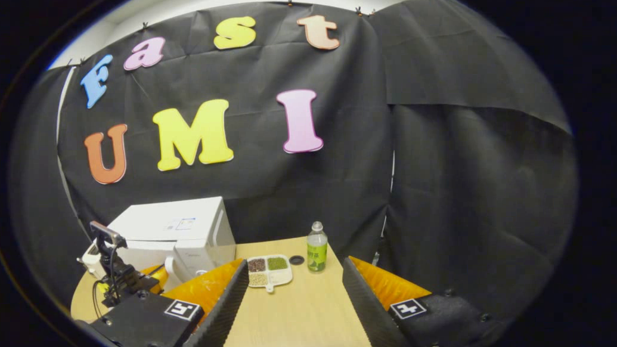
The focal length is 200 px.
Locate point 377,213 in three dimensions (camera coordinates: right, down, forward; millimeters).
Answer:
(381, 239, 978)

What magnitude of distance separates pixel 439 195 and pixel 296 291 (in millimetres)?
640

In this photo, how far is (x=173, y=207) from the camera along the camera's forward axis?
544 mm

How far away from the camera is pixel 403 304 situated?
0.062 meters

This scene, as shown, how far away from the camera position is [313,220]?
2.993 ft

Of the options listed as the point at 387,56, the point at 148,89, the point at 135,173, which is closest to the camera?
the point at 148,89

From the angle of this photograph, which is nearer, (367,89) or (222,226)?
(222,226)

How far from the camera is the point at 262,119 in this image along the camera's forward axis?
30.18 inches

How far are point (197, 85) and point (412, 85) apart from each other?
91.2 centimetres

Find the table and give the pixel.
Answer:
(293, 338)

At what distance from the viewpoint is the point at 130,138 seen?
0.569m

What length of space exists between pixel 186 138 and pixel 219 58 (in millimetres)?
441

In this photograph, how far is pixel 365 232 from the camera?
1003 millimetres

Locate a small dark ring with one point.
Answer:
(295,260)

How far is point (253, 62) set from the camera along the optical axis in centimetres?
69.1

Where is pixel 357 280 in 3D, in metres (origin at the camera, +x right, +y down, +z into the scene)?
(0.032, 0.074, 0.098)

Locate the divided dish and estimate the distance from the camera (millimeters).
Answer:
(269,270), 544 millimeters

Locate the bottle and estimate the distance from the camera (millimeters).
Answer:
(315, 247), 509 millimeters

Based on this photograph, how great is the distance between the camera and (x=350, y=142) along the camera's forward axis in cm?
86.3

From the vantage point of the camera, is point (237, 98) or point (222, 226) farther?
point (237, 98)

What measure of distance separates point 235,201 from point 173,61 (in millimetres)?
836

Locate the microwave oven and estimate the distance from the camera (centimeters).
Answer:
[173, 231], 39.3 centimeters
